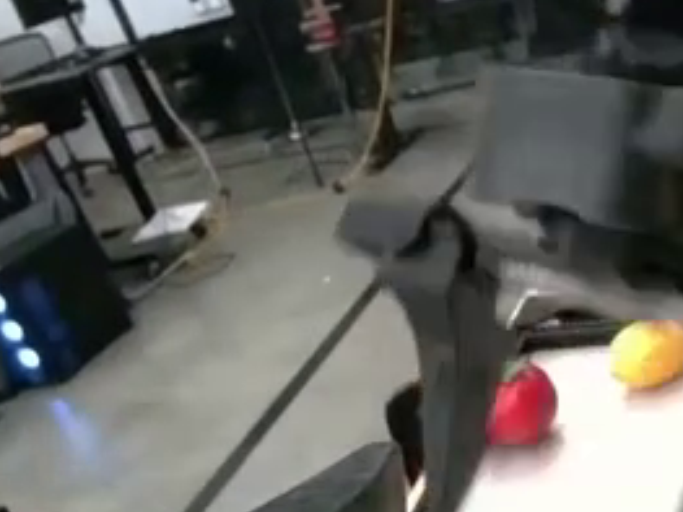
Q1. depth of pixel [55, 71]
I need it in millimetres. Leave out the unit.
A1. 4093

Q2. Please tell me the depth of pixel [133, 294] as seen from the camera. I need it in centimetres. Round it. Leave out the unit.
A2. 419

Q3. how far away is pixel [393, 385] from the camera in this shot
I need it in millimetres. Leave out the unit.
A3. 2581

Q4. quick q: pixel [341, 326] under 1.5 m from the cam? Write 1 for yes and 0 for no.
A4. 0

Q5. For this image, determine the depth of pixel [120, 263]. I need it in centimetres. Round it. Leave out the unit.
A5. 431

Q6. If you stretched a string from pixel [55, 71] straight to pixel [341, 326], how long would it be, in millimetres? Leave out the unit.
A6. 1855

